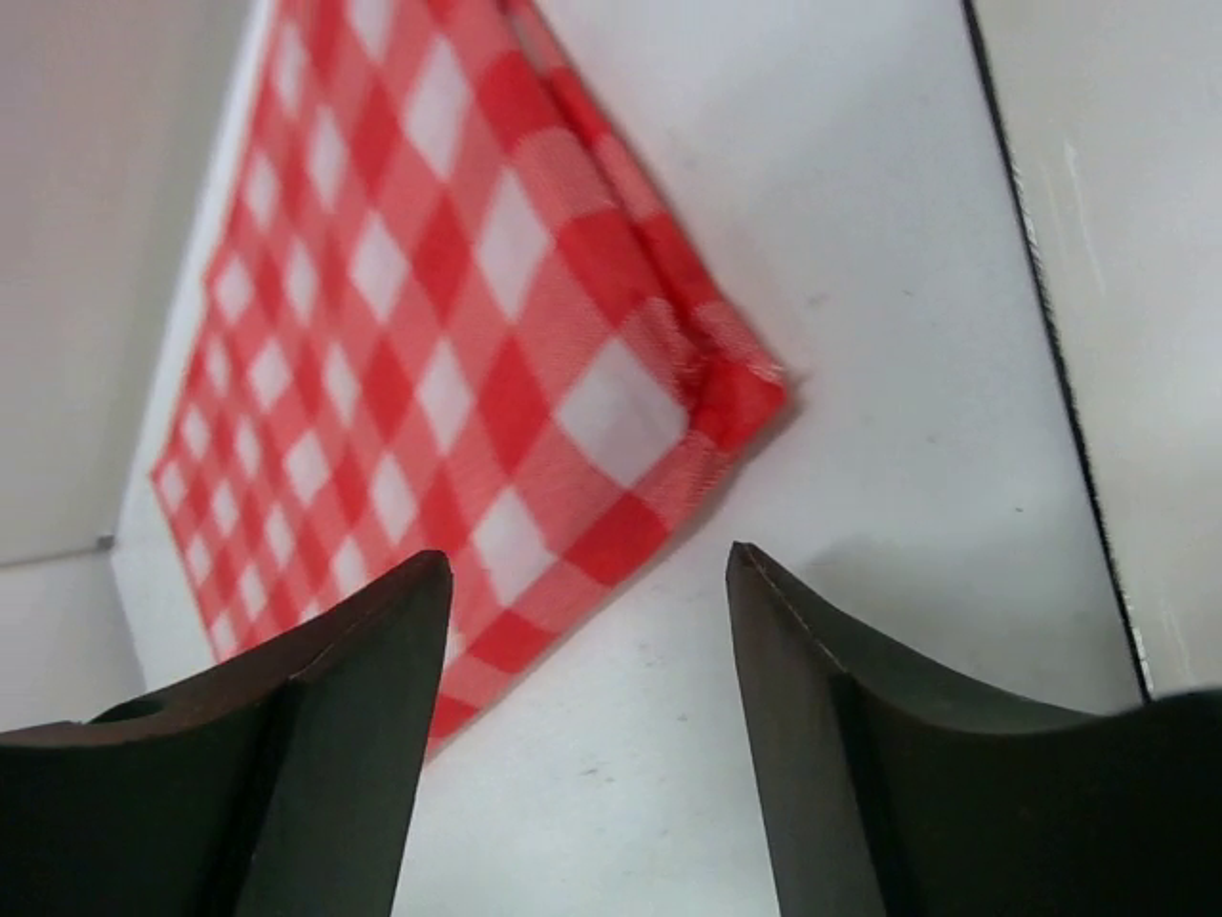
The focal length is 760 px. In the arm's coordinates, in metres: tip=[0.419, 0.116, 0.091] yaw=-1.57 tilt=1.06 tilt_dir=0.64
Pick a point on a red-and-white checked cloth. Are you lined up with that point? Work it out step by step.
Red-and-white checked cloth: pixel (472, 352)
Going straight down, the gripper lands at: (761, 525)
Error right in the image ≈ -0.084 m
Error up in the image ≈ 0.046 m
Image right, in the arm's axes = (cos(yaw), sin(yaw)) = (cos(-1.57), sin(-1.57)) = (0.001, -1.000)
Image up, in the arm's axes = (-sin(yaw), cos(yaw)) = (1.000, 0.001)
Move = error right * image right + error up * image up = -0.084 * (0.001, -1.000) + 0.046 * (1.000, 0.001) = (0.046, 0.084) m
Target = tip + move = (0.419, 0.116) + (0.046, 0.084) = (0.465, 0.200) m
Distance to move = sqrt(0.046^2 + 0.084^2) = 0.096 m
Lined up (within 0.02 m)? 0.096 >= 0.02, so no
